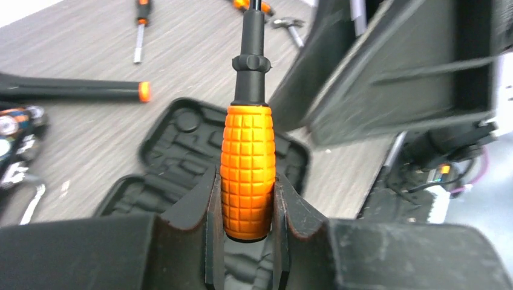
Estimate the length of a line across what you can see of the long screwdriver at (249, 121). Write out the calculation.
True size ≈ 2.1 cm
Opposite edges: (225, 121), (271, 121)
Apparent size = 271 − 225 = 46 px
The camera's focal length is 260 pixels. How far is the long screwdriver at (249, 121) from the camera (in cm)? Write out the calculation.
Distance = focal length × true size / apparent size = 260 × 2.1 / 46 = 11.9 cm
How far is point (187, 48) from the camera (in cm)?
52.9
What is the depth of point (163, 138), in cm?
42.1
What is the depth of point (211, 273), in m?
0.077
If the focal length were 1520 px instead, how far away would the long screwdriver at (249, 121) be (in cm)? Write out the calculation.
Distance = focal length × true size / apparent size = 1520 × 2.1 / 46 = 69.4 cm
